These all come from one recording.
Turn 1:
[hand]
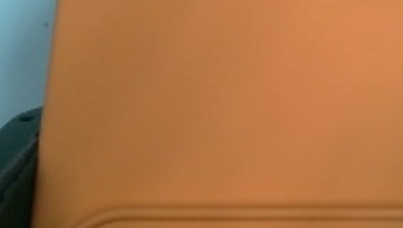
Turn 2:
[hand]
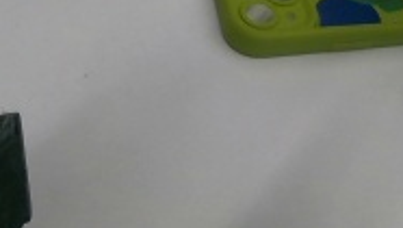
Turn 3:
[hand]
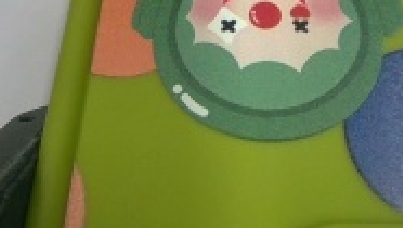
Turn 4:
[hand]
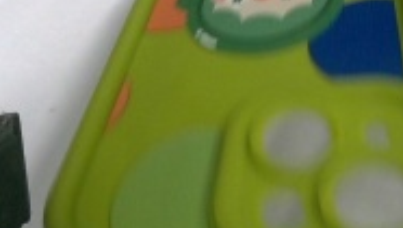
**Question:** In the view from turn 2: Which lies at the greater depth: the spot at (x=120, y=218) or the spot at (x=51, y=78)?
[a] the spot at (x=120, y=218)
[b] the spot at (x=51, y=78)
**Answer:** b

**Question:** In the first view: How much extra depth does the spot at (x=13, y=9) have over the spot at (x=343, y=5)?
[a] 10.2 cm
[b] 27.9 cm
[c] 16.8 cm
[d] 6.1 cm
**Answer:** a

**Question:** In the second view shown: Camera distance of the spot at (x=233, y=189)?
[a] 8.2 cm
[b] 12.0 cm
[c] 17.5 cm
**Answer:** c

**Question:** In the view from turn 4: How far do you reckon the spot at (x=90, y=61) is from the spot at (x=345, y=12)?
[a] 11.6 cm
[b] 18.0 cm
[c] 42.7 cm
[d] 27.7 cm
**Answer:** a

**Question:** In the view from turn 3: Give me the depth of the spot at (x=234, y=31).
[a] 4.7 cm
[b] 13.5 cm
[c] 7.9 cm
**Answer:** c

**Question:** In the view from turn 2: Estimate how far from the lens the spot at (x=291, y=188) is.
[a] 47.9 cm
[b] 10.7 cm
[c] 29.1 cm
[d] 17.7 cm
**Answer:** d

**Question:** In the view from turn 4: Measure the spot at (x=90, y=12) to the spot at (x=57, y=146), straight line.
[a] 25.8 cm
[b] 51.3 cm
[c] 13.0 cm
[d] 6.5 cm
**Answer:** d

